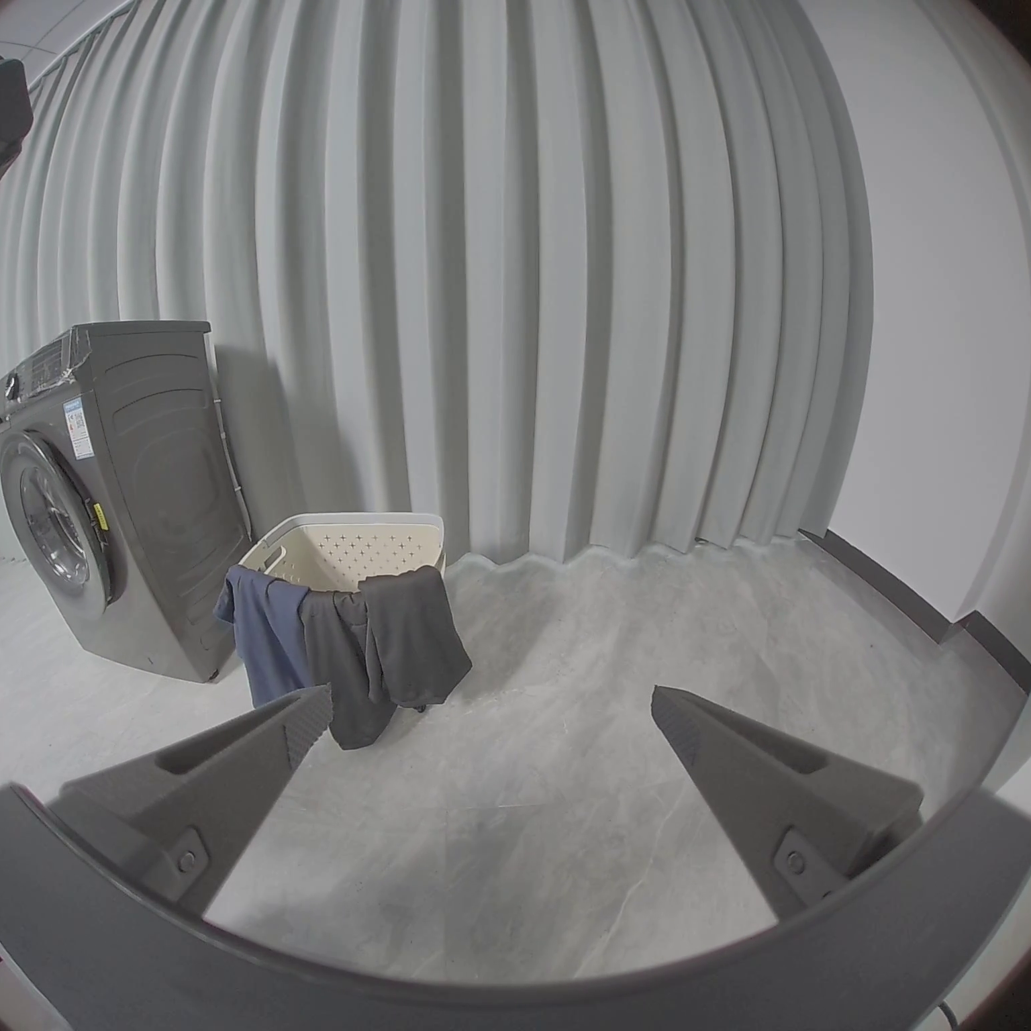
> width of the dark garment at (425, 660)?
5.5 inches
